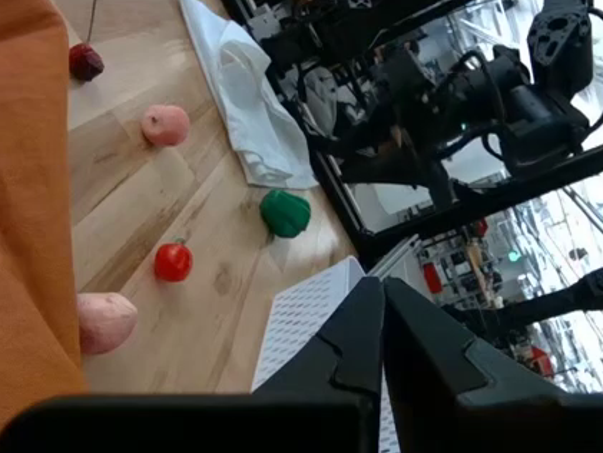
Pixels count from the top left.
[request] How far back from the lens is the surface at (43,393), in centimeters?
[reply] 17.5
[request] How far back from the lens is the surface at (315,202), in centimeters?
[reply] 70.5
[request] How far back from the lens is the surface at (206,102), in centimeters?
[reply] 47.9
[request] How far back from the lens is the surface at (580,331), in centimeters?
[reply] 358.1
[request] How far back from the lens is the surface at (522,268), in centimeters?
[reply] 370.9
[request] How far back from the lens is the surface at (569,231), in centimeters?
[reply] 376.0
